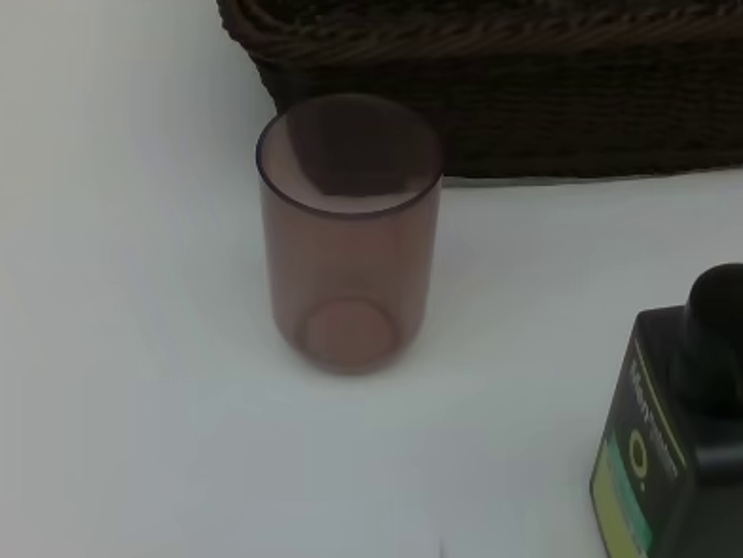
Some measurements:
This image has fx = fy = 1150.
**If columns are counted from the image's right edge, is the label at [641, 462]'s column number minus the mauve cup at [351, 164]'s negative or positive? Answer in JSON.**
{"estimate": "negative"}

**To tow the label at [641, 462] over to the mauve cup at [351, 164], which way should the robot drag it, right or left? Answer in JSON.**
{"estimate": "left"}

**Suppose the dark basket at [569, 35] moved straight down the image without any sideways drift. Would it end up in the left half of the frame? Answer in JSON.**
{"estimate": "no"}

